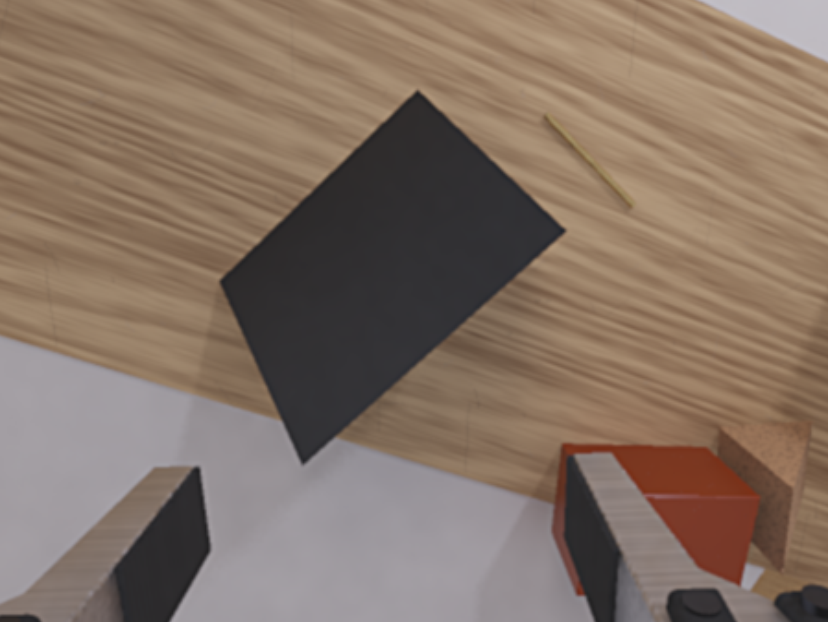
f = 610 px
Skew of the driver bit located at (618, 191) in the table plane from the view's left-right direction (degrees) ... 42
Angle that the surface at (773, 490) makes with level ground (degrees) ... 90
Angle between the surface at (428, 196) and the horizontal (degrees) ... 49
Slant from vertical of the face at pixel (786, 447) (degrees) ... 0
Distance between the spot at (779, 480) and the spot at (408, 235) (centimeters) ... 19
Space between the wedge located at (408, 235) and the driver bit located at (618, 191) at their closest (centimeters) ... 3
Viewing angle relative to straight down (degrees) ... 13
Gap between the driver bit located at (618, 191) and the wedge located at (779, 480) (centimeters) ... 13
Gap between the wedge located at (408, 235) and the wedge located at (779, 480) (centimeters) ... 15
